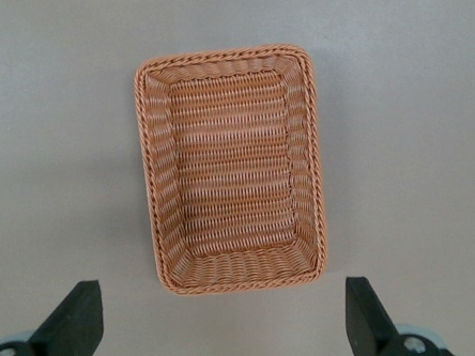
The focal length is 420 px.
The picture puts the basket near (227, 166) at a depth of 63.1 cm.
The physical width of the basket near (227, 166) comes out to 24.1 cm.
From one end to the other, the basket near (227, 166) is roughly 33.8 cm.
